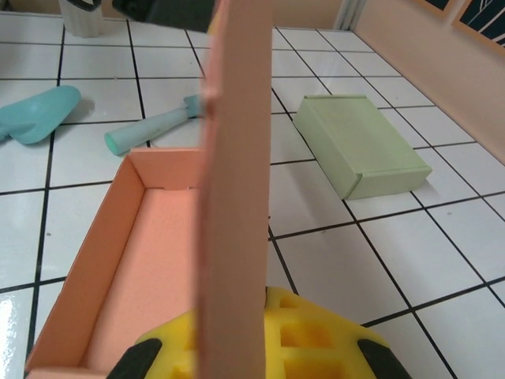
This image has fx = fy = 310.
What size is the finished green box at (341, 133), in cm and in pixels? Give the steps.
True size ~ 16.5 cm
Edges: (308, 96), (394, 192)
Size in pixels = sqrt((394 - 308)**2 + (192 - 96)**2) = 129 px
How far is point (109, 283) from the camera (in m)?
0.210
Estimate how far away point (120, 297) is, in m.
0.206
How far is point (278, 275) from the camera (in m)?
0.280
